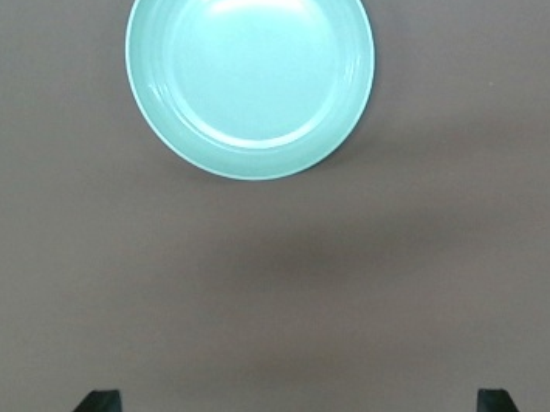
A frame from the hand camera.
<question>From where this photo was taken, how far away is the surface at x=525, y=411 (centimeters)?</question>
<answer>roughly 57.4cm</answer>
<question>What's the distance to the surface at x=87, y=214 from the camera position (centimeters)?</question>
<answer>roughly 55.3cm</answer>
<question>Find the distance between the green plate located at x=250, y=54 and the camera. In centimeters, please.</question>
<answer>roughly 49.4cm</answer>
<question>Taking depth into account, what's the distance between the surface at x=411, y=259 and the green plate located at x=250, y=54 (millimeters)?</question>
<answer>roughly 230mm</answer>
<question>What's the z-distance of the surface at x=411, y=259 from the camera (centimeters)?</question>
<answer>roughly 53.9cm</answer>
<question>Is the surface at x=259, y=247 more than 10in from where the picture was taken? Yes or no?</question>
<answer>yes</answer>
